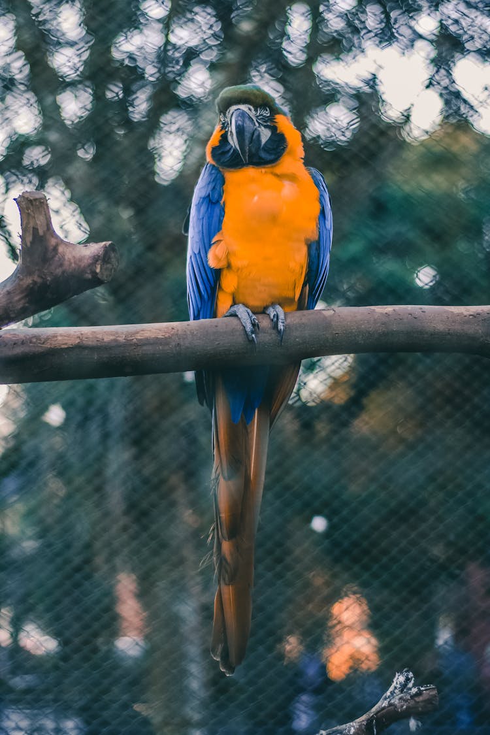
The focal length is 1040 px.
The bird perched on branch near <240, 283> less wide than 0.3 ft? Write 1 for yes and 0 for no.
0
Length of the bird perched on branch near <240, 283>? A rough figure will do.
3 ft.
